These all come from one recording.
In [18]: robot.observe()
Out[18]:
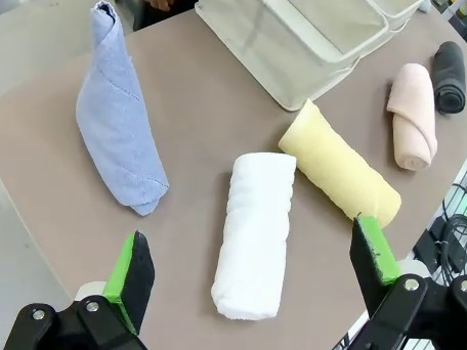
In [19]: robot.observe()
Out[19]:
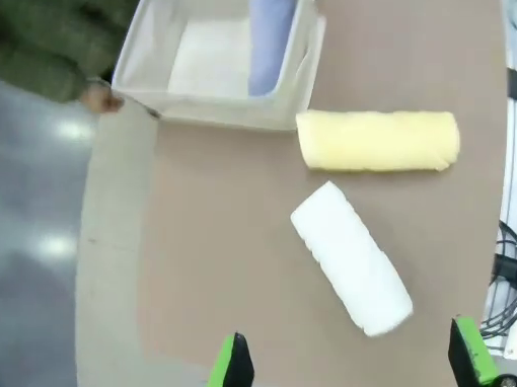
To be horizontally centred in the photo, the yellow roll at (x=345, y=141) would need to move left.
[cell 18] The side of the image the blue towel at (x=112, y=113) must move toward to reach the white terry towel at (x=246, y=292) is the right.
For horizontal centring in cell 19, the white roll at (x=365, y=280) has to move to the left.
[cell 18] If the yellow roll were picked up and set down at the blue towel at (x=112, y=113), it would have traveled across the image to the left.
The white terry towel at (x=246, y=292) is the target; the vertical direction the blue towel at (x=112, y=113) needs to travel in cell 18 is down.
